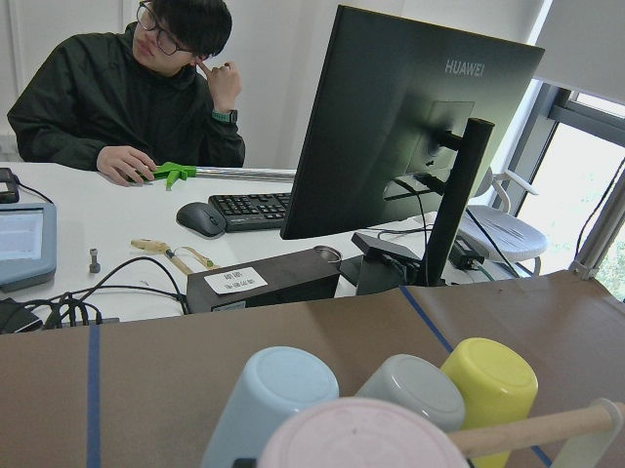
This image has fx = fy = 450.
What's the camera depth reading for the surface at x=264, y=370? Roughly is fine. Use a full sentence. The surface at x=264, y=370 lies at roughly 10 inches from the camera.
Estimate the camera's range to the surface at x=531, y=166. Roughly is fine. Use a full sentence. Looking through the camera, the surface at x=531, y=166 is about 96 inches away.
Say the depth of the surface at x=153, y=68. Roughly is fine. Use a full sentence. The surface at x=153, y=68 has a depth from the camera of 46 inches.
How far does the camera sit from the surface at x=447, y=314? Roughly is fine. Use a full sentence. The distance between the lens and the surface at x=447, y=314 is 24 inches.
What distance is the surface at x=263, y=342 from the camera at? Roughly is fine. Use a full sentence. The surface at x=263, y=342 appears at a camera distance of 20 inches.
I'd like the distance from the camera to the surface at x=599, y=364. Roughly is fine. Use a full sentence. The z-distance from the camera to the surface at x=599, y=364 is 23 inches.
